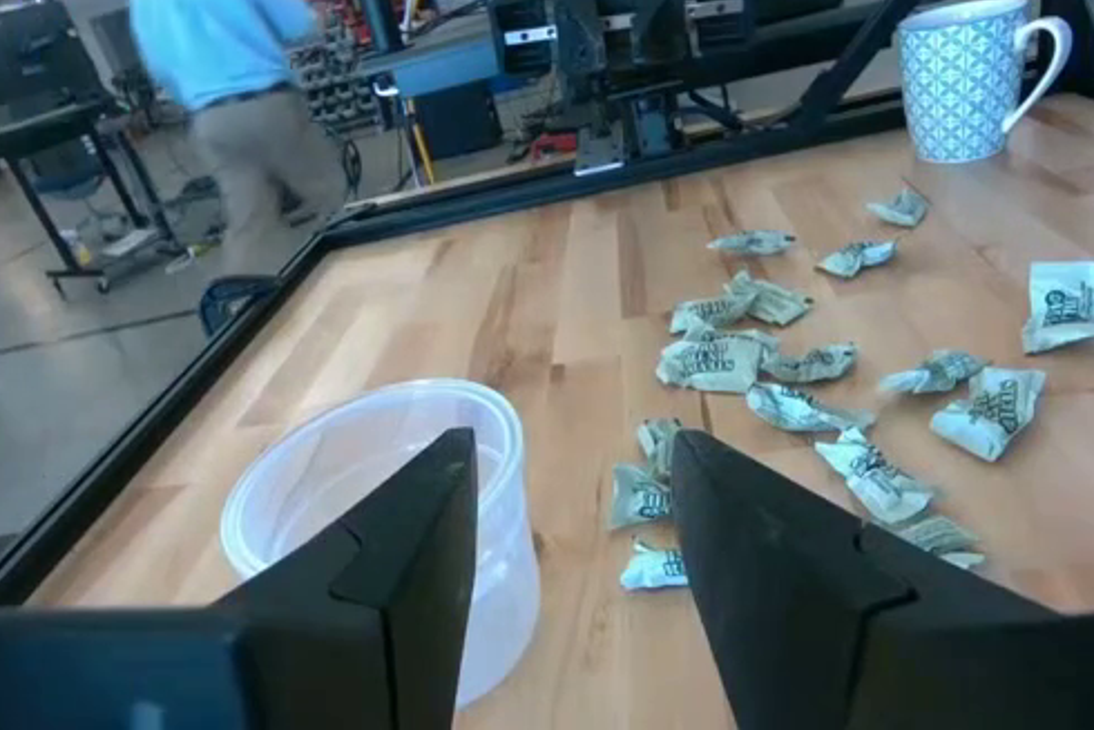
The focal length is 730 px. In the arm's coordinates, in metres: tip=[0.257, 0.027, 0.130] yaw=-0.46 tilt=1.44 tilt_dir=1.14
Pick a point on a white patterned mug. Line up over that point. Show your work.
White patterned mug: pixel (974, 70)
Spot straight below the gripper: below the picture
Offset right in the picture ≈ 0.256 m
Offset up in the picture ≈ 0.357 m
Picture right, in the arm's axes = (cos(yaw), sin(yaw)) = (cos(-0.46), sin(-0.46)) = (0.896, -0.444)
Picture up, in the arm's axes = (-sin(yaw), cos(yaw)) = (0.444, 0.896)
Move = offset right * picture right + offset up * picture up = 0.256 * (0.896, -0.444) + 0.357 * (0.444, 0.896) = (0.388, 0.206) m
New position = tip + move = (0.257, 0.027) + (0.388, 0.206) = (0.645, 0.233) m
Length of the move = sqrt(0.388^2 + 0.206^2) = 0.439 m
Lined up before moving (within 0.02 m)? 0.439 >= 0.02, so no
